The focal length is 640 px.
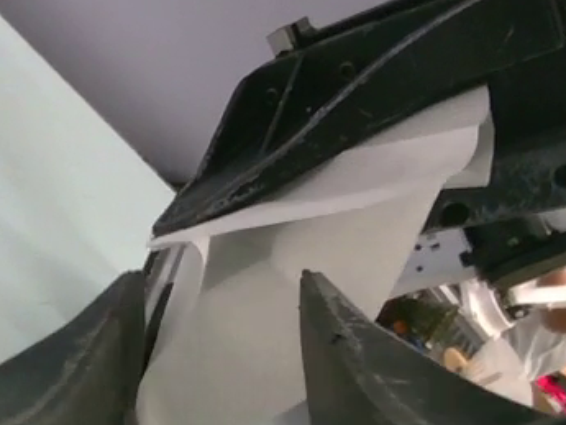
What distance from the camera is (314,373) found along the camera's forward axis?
0.387 ft

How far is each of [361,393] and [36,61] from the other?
0.759m

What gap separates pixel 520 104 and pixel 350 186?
58 mm

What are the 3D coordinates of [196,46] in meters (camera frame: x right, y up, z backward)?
(-0.110, 0.209, -0.800)

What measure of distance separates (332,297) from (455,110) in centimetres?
8.1

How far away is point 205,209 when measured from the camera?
0.550ft

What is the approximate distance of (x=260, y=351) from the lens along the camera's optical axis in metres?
0.176

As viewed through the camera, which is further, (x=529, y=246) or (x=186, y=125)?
(x=186, y=125)

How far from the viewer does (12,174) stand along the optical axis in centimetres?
63.2

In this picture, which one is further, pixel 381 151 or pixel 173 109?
pixel 173 109

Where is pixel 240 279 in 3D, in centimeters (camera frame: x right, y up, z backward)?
(-1.2, -1.8, -17.4)

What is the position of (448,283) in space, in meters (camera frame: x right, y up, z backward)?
(0.139, -0.060, -0.557)

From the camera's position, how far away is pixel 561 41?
0.178 meters

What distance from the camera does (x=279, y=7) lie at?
2.482 feet

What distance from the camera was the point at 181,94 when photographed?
0.841m

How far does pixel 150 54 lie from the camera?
81.3cm

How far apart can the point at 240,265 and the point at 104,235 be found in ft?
1.844

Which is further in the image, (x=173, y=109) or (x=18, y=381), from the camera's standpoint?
(x=173, y=109)

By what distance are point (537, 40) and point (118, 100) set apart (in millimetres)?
747

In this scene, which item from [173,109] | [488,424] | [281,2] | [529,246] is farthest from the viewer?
[173,109]

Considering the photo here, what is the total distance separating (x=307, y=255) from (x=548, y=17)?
0.295 ft

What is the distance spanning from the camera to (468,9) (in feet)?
0.577

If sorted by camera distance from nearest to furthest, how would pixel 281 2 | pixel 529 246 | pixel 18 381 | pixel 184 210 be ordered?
1. pixel 18 381
2. pixel 184 210
3. pixel 529 246
4. pixel 281 2
